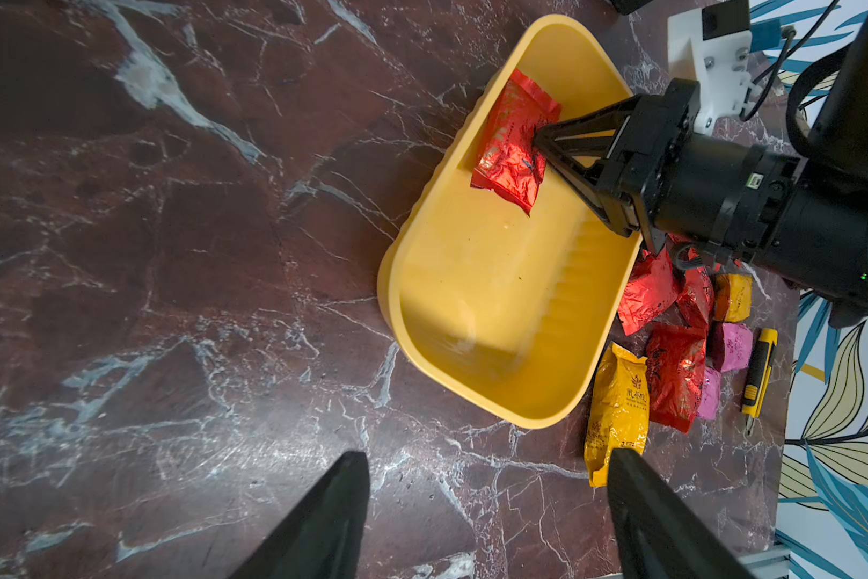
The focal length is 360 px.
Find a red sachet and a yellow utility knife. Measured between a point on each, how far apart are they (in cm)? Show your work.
Red sachet: at (511, 165), depth ~ 26.2 cm
Yellow utility knife: at (758, 374), depth ~ 52.9 cm
Offset across the image ~ 44.1 cm
Depth offset = 52.9 - 26.2 = 26.7 cm
Total distance = sqrt(offset across the image**2 + depth offset**2) = sqrt(44.1**2 + 26.7**2) = 51.6 cm
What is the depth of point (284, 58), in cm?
21.1
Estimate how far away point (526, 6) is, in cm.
31.0
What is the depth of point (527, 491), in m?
0.308
